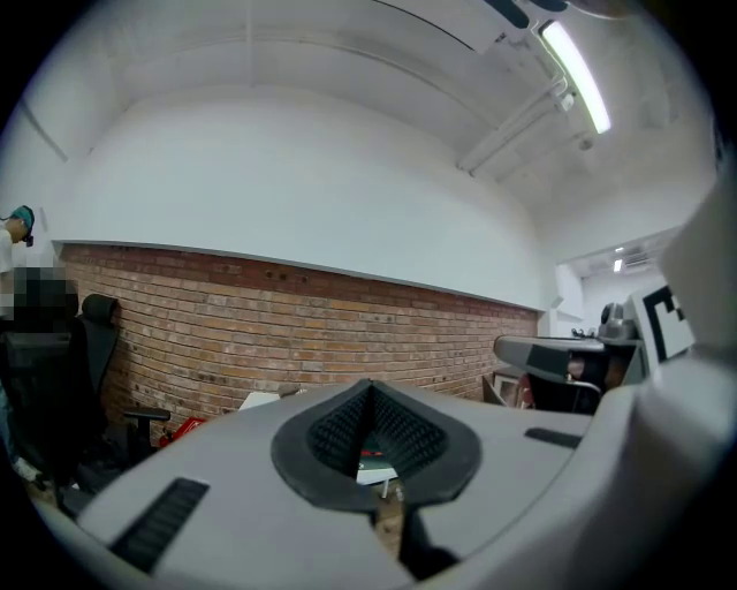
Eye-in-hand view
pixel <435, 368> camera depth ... 1171 millimeters.
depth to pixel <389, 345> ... 1065 millimeters.
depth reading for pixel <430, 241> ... 1137 millimeters.
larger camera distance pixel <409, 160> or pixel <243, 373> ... Pixel <409, 160>.
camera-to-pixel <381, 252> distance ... 981 millimeters.
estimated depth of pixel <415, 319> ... 1162 millimeters.
